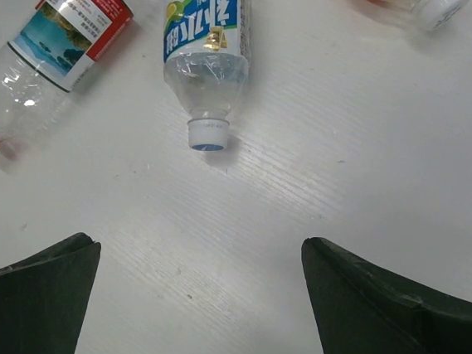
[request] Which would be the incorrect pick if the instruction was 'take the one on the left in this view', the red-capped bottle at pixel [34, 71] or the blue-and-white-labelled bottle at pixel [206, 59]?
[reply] The blue-and-white-labelled bottle.
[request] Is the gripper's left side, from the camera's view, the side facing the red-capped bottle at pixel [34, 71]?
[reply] Yes.
